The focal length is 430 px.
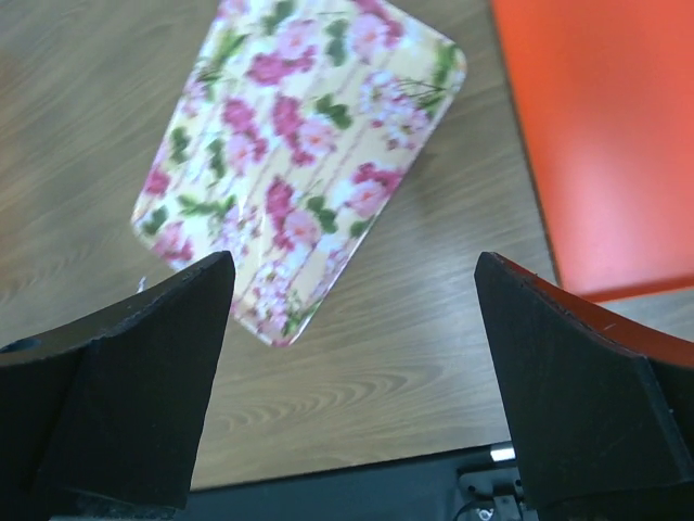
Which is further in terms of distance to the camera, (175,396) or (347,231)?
(347,231)

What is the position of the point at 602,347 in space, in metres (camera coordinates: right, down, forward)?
(0.045, 0.015, 0.076)

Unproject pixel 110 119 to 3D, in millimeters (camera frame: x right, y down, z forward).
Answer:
(-256, -152, 444)

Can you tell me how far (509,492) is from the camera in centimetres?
33.8

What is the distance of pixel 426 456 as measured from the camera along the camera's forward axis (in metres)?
0.372

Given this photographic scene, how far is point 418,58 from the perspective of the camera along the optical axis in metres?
0.334

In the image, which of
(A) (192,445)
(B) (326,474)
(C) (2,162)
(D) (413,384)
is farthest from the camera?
(C) (2,162)

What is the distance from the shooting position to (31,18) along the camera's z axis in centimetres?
46.5

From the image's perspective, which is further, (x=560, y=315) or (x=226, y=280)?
(x=226, y=280)

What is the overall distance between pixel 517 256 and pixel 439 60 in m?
0.165

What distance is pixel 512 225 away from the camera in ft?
1.078

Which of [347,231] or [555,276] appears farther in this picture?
[347,231]

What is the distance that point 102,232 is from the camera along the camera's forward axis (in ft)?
1.520

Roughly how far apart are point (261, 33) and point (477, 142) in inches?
8.43

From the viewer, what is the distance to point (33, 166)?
48.7cm

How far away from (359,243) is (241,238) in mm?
118

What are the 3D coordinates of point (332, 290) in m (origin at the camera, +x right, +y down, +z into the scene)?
(-0.017, 0.023, 0.382)

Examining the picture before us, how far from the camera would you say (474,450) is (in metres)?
0.356

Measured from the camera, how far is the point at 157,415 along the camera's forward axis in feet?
0.315

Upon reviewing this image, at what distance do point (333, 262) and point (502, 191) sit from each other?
151 mm

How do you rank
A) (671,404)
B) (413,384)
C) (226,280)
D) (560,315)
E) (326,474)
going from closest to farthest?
1. (671,404)
2. (560,315)
3. (226,280)
4. (413,384)
5. (326,474)

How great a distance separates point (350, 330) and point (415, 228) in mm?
108

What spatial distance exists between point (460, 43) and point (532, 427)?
0.308 metres
